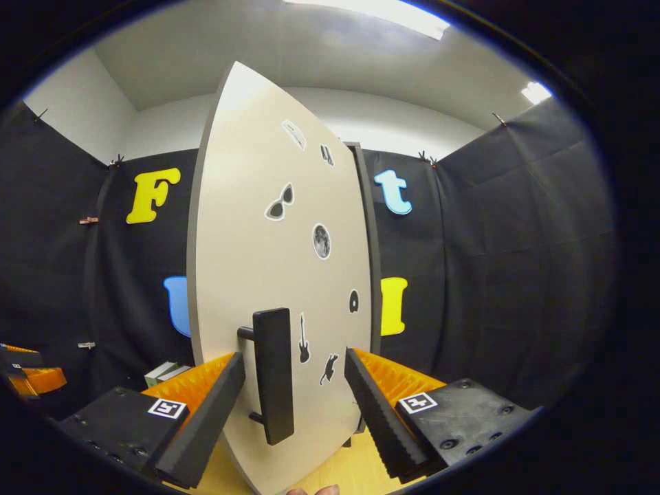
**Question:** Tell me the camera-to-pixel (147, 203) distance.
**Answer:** 659mm

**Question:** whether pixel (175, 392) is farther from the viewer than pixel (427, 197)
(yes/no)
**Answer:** No

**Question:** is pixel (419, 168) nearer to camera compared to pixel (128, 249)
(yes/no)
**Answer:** No

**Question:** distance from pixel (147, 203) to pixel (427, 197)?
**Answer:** 1425mm

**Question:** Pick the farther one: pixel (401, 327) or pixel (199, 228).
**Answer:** Pixel (401, 327)

